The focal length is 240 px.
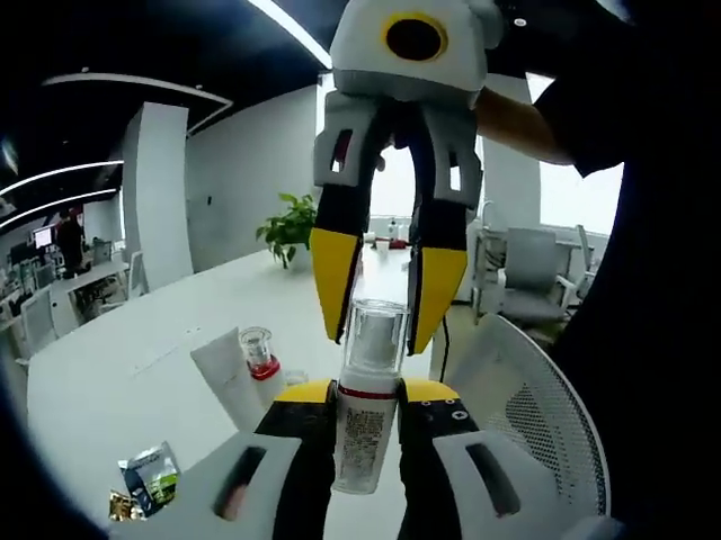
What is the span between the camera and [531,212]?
1.96m

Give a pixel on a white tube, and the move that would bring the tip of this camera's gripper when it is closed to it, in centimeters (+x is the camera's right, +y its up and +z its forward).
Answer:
(222,377), offset (-13.4, -5.3, 5.7)

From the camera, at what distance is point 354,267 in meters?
0.10

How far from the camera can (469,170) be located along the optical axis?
10.2cm

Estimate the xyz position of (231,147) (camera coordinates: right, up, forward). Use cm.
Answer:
(-192.9, 176.1, 272.1)

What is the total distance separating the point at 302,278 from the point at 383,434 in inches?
35.66

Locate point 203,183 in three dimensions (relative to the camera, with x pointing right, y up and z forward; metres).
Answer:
(-2.600, 1.381, 3.006)

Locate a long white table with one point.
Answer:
[124, 360]

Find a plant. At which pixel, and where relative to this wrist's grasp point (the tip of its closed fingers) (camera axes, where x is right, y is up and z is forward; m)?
(291, 219), offset (-0.320, 0.269, 0.869)

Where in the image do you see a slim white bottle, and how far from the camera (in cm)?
(365, 433), 9.4 cm

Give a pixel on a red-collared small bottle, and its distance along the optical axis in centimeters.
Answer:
(258,350), 22.9 centimeters

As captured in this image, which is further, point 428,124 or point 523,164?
point 523,164

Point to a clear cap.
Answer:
(375, 333)

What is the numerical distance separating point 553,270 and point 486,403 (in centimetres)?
184.3

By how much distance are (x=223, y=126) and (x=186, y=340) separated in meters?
3.66

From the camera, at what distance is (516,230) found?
60.14 inches

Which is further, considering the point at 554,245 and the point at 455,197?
the point at 554,245

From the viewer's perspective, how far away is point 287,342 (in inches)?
19.81

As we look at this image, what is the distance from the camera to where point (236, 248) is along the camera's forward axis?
3.09 metres

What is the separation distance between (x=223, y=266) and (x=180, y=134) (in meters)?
2.39

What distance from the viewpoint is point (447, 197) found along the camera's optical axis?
10.0 centimetres

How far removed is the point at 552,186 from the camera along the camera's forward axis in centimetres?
180.4

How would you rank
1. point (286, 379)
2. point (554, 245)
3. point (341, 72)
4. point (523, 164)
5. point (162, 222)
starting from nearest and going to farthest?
point (341, 72), point (286, 379), point (554, 245), point (523, 164), point (162, 222)
